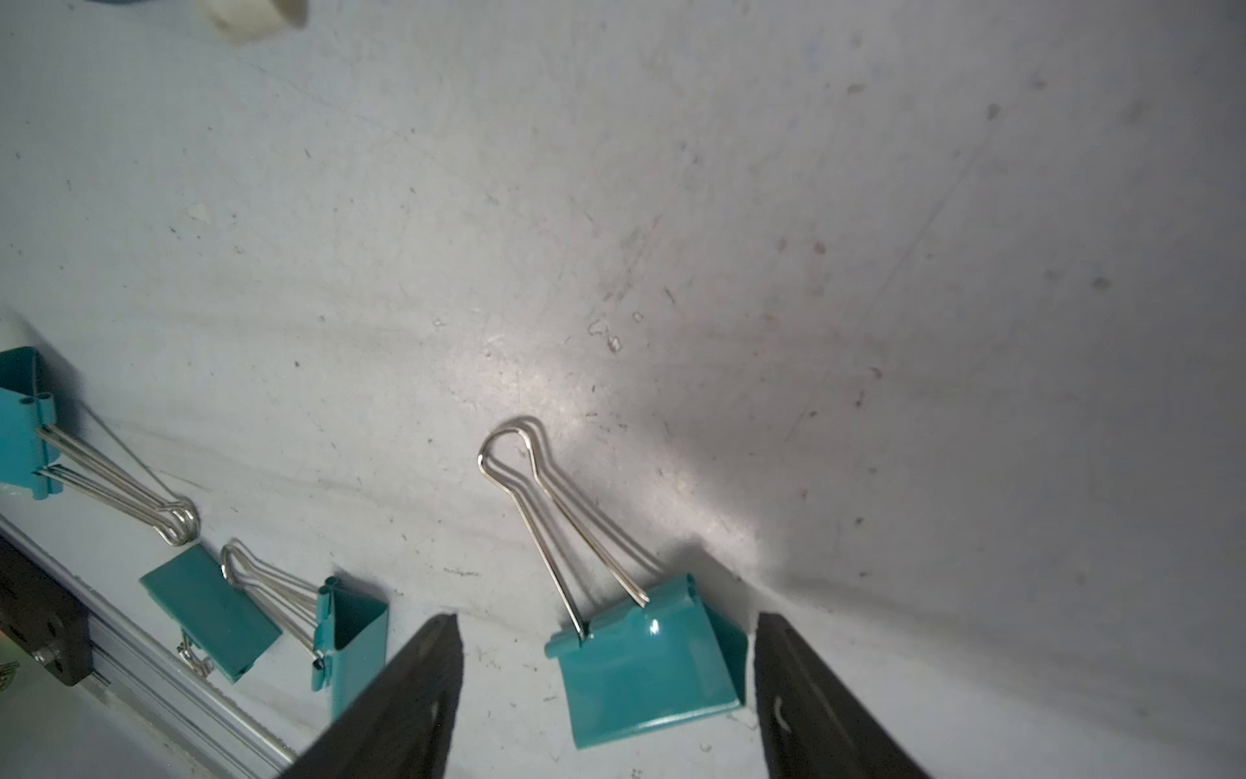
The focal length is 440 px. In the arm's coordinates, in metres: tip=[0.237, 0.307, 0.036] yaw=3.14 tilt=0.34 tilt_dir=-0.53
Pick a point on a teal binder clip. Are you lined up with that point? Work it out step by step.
Teal binder clip: at (651, 663)
Going straight down, the gripper lands at: (636, 570)
Gap right in the picture ≈ 0.007 m
Gap up in the picture ≈ -0.014 m
Picture right, in the arm's axes = (cos(yaw), sin(yaw)) = (cos(3.14), sin(3.14)) = (-1.000, 0.002)
Picture up, in the arm's axes = (-sin(yaw), cos(yaw)) = (-0.002, -1.000)
Move = gap right * picture right + gap up * picture up = 0.007 * (-1.000, 0.002) + (-0.014) * (-0.002, -1.000) = (-0.007, 0.014) m
Goal = tip + move = (0.237, 0.307) + (-0.007, 0.014) = (0.230, 0.321) m
Length of the move = sqrt((-0.007)^2 + 0.014^2) = 0.016 m
Lined up (within 0.02 m)? 0.016 < 0.02, so yes
